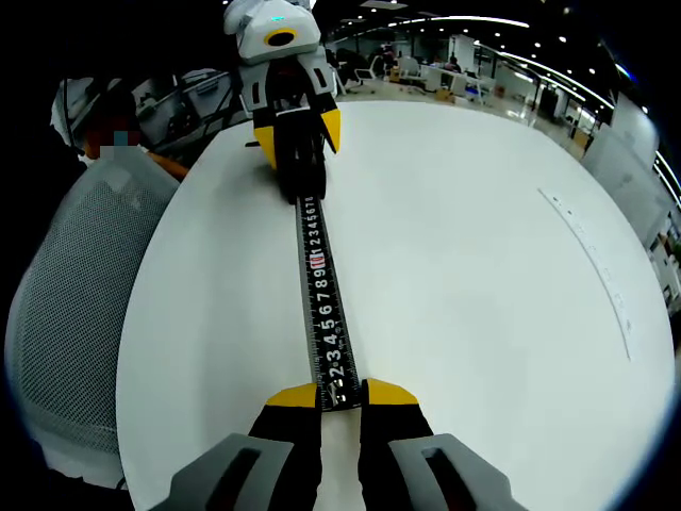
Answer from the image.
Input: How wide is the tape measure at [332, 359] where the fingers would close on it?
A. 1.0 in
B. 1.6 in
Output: A. 1.0 in
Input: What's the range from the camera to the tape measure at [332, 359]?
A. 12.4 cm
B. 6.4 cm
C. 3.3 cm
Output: A. 12.4 cm
